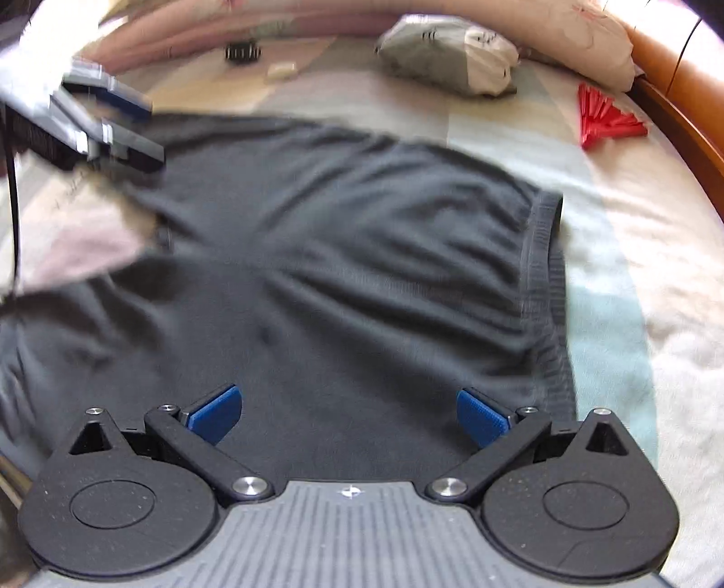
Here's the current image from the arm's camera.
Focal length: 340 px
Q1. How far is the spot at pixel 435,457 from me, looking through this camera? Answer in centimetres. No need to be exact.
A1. The spot at pixel 435,457 sits about 15 cm away.

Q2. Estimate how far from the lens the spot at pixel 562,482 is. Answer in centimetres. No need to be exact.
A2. The spot at pixel 562,482 sits about 5 cm away.

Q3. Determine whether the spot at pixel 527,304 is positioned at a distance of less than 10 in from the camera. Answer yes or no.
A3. Yes.

